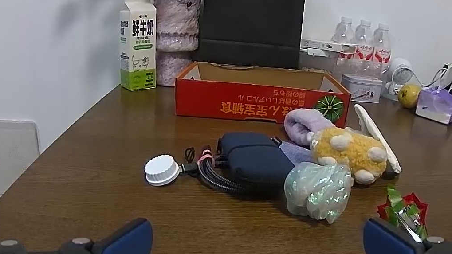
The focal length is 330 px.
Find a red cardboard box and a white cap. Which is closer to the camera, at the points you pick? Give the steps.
Red cardboard box: pixel (209, 90), depth ~ 58.3 cm
White cap: pixel (162, 170), depth ~ 36.1 cm
Depths: 36.1 < 58.3
Closer to the camera: white cap
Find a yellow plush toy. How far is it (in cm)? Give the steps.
Position in the image: (364, 154)
Opposite edges: (312, 134), (385, 169)
Span in pixels = sqrt((385 - 312)**2 + (169 - 134)**2) = 81 px
Actual span ~ 10.4 cm
Depth = focal length * actual span / span in pixels = 330 * 10.4 / 81 = 42.4 cm
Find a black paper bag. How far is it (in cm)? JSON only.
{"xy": [253, 8], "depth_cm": 77.5}
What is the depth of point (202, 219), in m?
0.321
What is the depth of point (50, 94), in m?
0.893
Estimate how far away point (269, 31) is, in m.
0.796
